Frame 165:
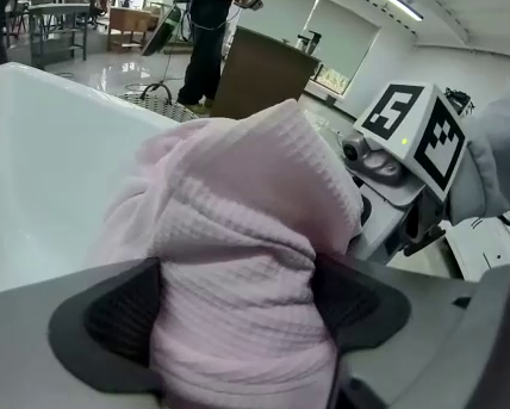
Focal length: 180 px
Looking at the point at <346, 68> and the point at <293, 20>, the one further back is the point at <346, 68>.
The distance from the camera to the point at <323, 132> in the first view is 2.7 metres.
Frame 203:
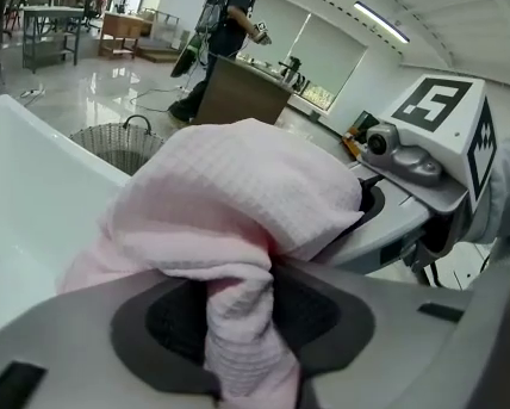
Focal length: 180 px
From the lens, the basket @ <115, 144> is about 0.6 metres away.
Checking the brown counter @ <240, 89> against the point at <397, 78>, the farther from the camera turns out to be the point at <397, 78>.
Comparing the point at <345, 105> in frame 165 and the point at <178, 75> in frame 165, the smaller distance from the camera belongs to the point at <178, 75> in frame 165.
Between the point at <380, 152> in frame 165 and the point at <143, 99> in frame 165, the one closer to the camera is the point at <380, 152> in frame 165.
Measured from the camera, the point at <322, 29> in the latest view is 3.2 metres away.
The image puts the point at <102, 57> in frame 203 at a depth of 1.7 metres.
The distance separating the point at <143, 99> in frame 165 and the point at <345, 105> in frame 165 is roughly 5.3 metres.
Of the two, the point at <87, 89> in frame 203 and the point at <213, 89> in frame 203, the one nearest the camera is the point at <213, 89> in frame 203.
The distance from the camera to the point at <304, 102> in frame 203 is 4.5 metres.
